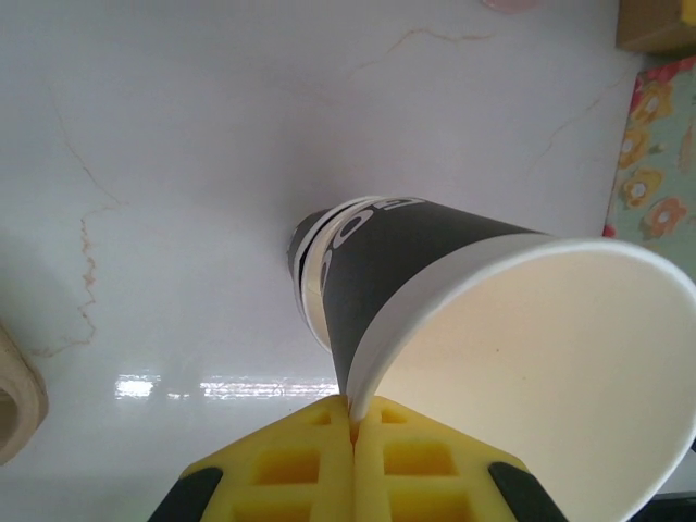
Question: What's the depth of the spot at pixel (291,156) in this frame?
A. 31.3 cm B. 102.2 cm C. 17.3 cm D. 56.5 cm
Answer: A. 31.3 cm

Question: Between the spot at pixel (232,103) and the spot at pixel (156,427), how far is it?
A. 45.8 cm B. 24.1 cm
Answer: B. 24.1 cm

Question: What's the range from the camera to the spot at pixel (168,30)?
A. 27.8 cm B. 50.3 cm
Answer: A. 27.8 cm

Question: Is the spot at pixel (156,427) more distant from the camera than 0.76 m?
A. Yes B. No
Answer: B. No

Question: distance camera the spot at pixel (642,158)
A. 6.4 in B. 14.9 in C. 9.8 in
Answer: B. 14.9 in

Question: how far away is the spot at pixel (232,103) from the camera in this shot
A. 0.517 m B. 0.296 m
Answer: B. 0.296 m

